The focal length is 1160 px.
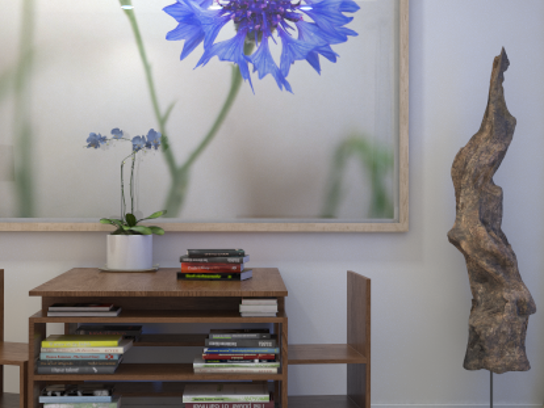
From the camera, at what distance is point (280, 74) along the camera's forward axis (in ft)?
13.9

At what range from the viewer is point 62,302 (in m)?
3.54

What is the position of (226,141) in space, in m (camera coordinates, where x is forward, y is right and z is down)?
(4.23, -0.17, -0.23)

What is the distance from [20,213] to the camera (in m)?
4.22

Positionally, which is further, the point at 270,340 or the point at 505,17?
the point at 505,17

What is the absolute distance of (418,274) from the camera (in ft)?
14.0

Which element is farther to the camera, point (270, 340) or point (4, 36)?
point (4, 36)

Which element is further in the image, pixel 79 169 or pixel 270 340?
pixel 79 169

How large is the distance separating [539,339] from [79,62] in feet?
6.44

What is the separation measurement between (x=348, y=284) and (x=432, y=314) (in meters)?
0.48

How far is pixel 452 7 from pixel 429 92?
1.07 feet

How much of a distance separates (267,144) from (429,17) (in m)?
0.76

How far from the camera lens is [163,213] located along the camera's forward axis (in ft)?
13.9

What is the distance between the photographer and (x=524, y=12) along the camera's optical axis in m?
4.26

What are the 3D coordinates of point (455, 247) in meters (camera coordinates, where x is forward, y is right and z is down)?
(4.27, 0.67, 0.16)

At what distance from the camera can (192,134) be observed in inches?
166

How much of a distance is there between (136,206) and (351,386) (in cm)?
102

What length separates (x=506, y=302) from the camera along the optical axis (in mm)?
4000

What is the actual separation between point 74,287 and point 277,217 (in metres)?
1.04

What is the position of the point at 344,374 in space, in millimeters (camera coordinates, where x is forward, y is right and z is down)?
(4271, 266, 623)

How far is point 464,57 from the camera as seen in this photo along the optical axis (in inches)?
168
